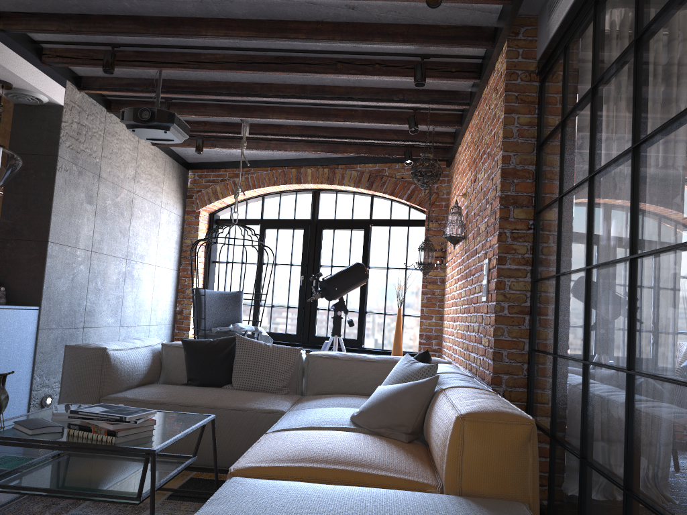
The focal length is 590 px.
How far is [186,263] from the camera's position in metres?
7.46

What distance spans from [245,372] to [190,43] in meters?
2.28

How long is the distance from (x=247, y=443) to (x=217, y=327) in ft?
7.17

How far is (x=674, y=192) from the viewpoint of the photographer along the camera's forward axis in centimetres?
171

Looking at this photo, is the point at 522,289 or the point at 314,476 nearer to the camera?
the point at 314,476

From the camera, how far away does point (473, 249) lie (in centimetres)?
429

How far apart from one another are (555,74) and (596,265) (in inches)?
50.7

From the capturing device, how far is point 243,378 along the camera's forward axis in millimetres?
3891

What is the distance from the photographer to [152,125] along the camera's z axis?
14.0ft

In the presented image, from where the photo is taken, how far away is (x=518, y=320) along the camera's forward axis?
3.28 meters

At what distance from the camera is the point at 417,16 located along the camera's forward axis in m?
3.54

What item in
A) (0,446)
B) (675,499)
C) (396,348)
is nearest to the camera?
(675,499)

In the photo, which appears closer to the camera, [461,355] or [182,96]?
[461,355]

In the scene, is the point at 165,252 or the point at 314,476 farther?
the point at 165,252

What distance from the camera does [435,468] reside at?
2358mm

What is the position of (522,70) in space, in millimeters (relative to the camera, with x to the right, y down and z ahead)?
(1024, -1093, 3408)

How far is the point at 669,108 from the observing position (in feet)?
5.82

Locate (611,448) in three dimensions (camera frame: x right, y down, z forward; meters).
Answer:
(0.93, 0.65, 2.06)

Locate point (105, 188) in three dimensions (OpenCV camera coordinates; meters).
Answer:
(-2.16, -0.66, 5.41)

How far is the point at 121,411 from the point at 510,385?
2.01 m

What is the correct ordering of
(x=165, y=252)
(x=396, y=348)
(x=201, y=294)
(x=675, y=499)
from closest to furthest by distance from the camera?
(x=675, y=499)
(x=201, y=294)
(x=396, y=348)
(x=165, y=252)

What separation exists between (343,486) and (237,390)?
201 centimetres

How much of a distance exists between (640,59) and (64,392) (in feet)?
11.1
